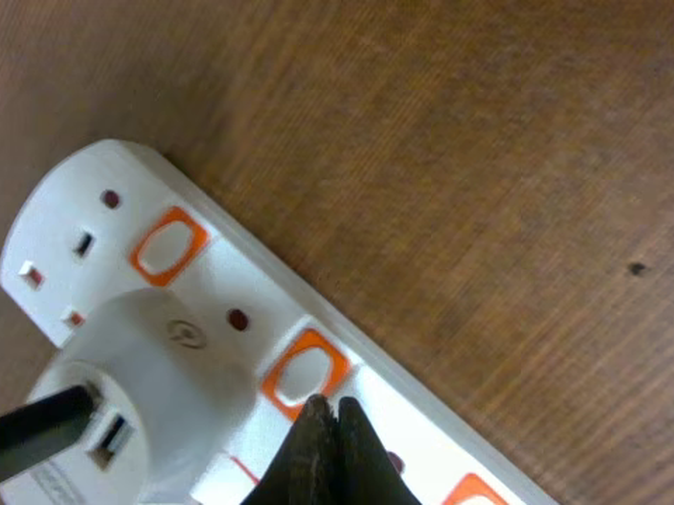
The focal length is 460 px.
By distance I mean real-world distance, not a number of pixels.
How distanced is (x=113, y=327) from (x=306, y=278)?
6.1 centimetres

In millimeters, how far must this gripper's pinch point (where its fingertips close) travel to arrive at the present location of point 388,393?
28

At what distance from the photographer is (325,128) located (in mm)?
142

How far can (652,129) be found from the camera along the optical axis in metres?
0.115

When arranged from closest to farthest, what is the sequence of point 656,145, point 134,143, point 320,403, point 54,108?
1. point 320,403
2. point 656,145
3. point 134,143
4. point 54,108

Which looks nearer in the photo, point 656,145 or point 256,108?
point 656,145

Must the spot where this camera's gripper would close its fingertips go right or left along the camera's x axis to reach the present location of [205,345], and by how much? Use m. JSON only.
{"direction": "left", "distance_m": 0.031}

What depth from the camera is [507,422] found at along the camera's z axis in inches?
5.08

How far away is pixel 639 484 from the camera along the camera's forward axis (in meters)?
0.119

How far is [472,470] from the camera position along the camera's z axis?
11.3 cm

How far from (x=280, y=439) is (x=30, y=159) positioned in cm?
15.1

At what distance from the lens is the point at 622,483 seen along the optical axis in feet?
0.396

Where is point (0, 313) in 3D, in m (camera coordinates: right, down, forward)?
(-0.142, 0.026, 0.191)

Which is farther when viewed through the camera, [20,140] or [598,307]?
[20,140]

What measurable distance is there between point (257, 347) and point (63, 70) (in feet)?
0.449

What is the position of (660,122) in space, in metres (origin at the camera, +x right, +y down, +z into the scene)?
(0.082, -0.033, 0.114)

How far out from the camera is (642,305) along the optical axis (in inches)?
4.62

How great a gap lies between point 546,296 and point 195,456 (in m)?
0.098

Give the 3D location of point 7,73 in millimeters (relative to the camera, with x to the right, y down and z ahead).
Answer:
(-134, -73, 184)

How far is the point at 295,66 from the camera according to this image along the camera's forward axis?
0.474ft

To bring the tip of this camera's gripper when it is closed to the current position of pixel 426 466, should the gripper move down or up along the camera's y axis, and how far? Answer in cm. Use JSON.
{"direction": "down", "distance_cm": 1.8}

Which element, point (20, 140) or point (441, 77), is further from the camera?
point (20, 140)

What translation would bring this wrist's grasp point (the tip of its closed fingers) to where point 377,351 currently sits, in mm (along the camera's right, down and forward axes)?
(12, -6, 39)

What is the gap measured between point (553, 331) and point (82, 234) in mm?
143

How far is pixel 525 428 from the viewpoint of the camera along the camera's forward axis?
0.128m

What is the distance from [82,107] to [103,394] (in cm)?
12.3

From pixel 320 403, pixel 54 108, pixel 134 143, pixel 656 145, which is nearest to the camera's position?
pixel 320 403
